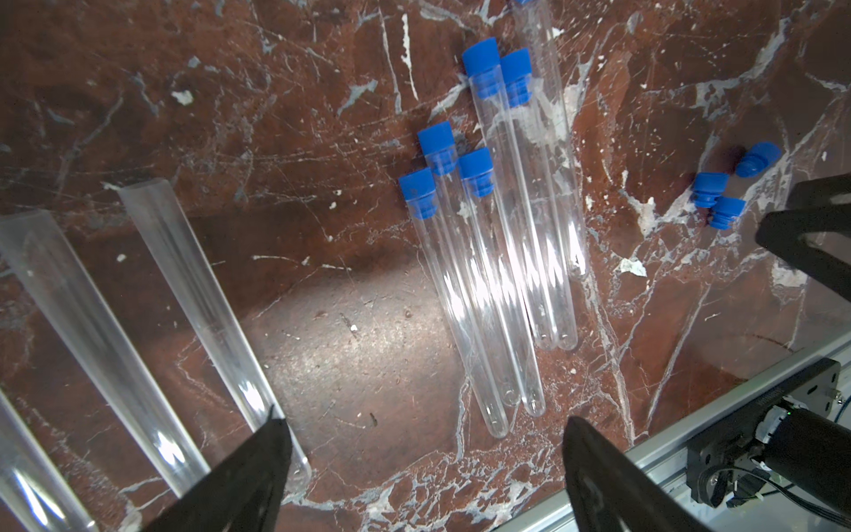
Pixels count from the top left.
Q1. Quick one: gripper-relative move to the blue stopper @ <477, 163>, all three components? (Unit: inches) A rough figure will do.
A1. Should be 1in right, 3in up and 3in forward.

Q2. Follow the gripper's pointing line: does it get within 2in of the test tube @ <93, 322>? (Y/N)
A2. N.

Q3. Is my end effector aligned on the blue cap @ <418, 183> inside 1.8in? (Y/N)
A3. N.

Q4. I need the approach-axis distance from the fingertips to the blue cap @ <418, 183>. (Unit: inches) A rough figure will do.
A4. 3in or so.

